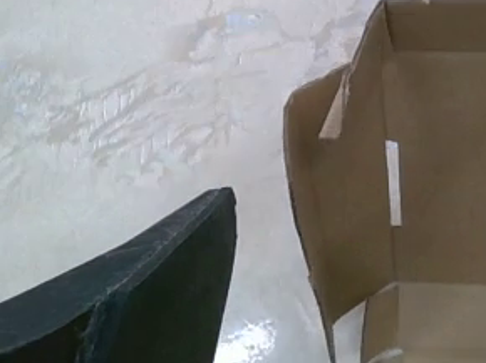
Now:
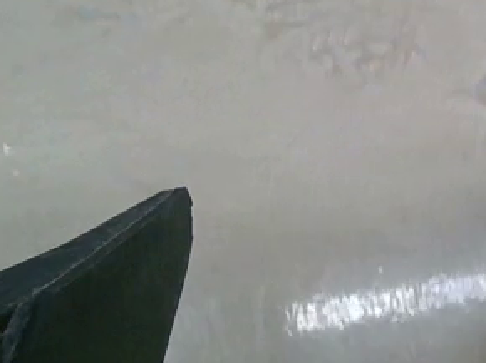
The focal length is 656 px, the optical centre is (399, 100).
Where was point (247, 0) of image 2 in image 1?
[70, 138]
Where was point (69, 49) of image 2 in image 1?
out of view
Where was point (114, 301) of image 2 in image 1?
on the gripper
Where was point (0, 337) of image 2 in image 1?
on the gripper
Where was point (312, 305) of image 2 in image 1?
out of view
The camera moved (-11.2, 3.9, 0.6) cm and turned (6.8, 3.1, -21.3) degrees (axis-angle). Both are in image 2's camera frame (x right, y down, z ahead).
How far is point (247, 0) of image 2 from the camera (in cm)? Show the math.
Same point in image 1: (70, 138)
Lens distortion: small
Without the rotation = (70, 138) rotated by (-6.8, -3.1, 21.3) degrees = (19, 84)
Disparity in x = 19 − 247 = -228 px
Pixels from centre = 19 − 399 = -380 px
Depth = (focal length × move right − pixels from centre × move ahead) ÷ disparity = (656 × (-11.2) − (-380) × 0.6) ÷ (-228) = (-7347.2 − (-228)) ÷ (-228) = -7119.2 ÷ (-228) = 31.2 cm
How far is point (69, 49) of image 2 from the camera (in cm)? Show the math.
Same point in image 1: out of view, so can't triangulate
Depth ≈ 28.1 cm
